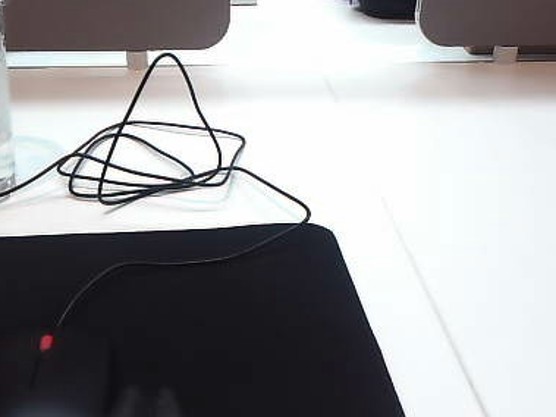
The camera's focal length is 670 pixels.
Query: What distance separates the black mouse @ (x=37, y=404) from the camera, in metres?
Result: About 0.261 m.
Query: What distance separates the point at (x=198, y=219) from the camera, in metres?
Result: About 0.451 m.
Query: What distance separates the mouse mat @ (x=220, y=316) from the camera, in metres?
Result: About 0.359 m.
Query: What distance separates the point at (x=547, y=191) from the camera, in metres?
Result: About 0.504 m.
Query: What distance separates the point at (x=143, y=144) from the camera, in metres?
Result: About 0.549 m.
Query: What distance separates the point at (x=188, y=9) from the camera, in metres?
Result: About 0.684 m.
